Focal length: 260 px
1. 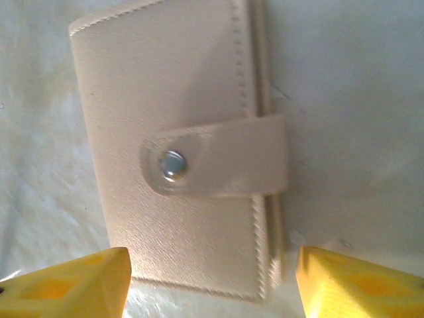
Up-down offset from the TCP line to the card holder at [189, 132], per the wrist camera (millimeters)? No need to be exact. 44 mm up
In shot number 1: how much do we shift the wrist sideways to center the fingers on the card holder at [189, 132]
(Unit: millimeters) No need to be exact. 8 mm to the left
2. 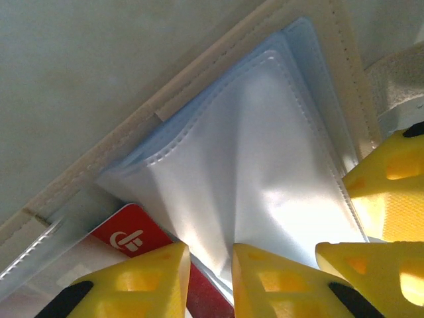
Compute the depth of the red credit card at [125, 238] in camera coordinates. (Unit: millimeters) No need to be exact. 80 mm
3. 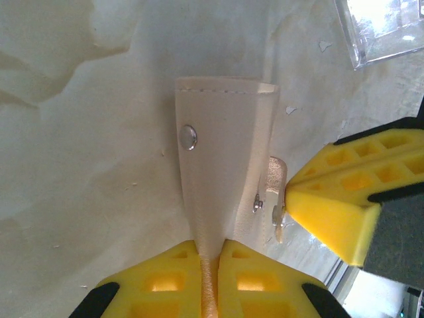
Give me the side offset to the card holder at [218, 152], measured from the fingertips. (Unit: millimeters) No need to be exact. 2 mm to the right
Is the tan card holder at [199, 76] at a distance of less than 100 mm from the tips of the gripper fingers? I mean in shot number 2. Yep
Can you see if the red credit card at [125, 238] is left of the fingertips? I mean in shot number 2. Yep
